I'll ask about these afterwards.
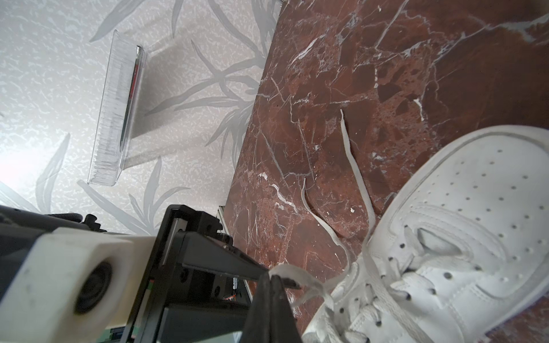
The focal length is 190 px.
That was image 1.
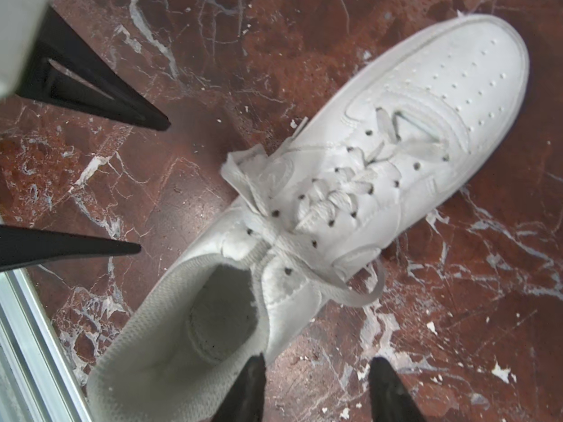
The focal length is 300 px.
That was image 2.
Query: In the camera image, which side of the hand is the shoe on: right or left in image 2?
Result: right
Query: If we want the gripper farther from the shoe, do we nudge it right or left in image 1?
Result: left
